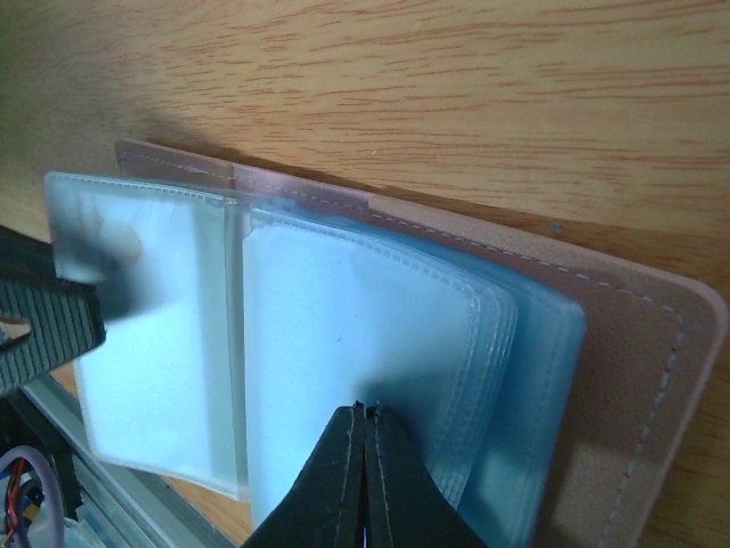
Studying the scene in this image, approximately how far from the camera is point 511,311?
0.068 m

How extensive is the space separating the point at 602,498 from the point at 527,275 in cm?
3.9

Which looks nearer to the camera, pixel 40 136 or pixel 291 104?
pixel 291 104

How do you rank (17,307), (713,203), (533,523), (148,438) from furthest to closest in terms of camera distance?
(148,438), (17,307), (533,523), (713,203)

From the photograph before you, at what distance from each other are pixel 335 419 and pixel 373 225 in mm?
38

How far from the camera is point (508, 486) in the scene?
77mm

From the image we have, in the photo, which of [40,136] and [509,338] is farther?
[40,136]

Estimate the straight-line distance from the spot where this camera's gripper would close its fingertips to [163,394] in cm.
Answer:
6.5

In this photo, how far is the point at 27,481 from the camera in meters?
0.323

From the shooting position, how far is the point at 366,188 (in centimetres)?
9.1

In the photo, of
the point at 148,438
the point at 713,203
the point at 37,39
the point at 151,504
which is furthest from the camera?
the point at 151,504

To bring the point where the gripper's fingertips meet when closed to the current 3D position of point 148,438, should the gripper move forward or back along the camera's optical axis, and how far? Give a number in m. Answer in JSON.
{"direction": "forward", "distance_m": 0.038}

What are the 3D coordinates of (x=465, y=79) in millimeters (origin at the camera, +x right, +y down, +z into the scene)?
(17, -31, 73)

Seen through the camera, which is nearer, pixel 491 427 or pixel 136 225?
pixel 491 427

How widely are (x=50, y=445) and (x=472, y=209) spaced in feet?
1.110

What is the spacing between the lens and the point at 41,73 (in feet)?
0.587

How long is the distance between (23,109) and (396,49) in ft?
0.670

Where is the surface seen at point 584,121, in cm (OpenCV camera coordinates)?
(3.2, -2.1, 6.3)

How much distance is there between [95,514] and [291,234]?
311 mm

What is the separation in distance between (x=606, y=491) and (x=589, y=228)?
0.043 metres

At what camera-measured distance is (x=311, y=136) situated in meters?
0.096

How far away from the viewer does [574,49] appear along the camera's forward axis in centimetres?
6.2

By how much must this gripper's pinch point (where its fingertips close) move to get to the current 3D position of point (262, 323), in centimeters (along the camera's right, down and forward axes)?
(-2.4, -2.1, 1.0)

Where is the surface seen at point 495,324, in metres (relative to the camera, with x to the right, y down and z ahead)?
(0.020, 0.008, 0.068)

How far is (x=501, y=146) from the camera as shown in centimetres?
7.2

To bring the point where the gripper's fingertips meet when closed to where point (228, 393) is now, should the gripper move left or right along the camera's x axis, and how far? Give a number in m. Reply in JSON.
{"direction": "left", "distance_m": 0.037}

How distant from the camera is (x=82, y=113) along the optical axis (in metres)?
0.165
